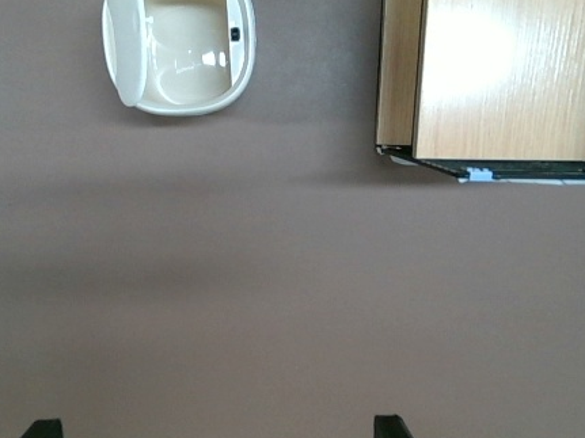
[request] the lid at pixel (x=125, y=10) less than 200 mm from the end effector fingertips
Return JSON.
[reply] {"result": false}
